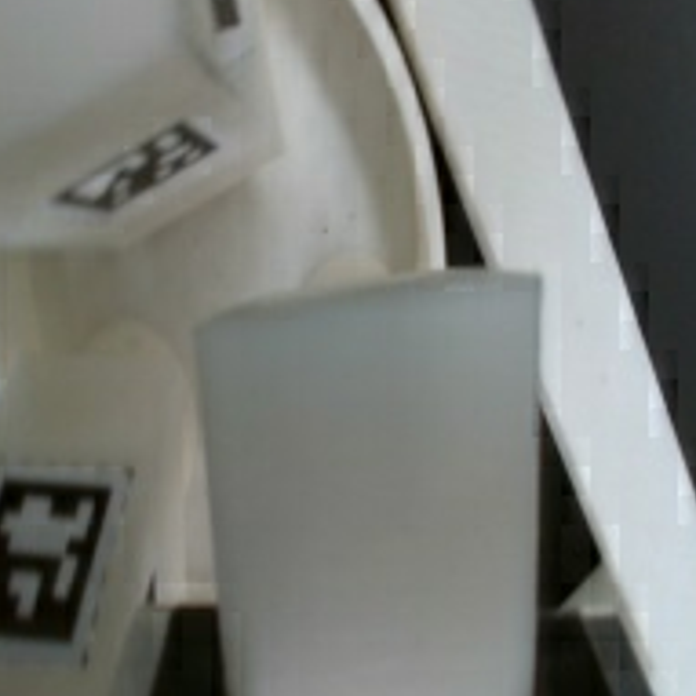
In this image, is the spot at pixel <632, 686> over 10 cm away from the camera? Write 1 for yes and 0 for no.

0

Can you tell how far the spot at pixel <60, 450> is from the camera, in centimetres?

11.0

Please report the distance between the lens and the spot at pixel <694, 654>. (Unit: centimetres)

14.4

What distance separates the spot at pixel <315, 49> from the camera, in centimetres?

13.2

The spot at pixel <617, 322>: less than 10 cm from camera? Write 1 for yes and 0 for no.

0

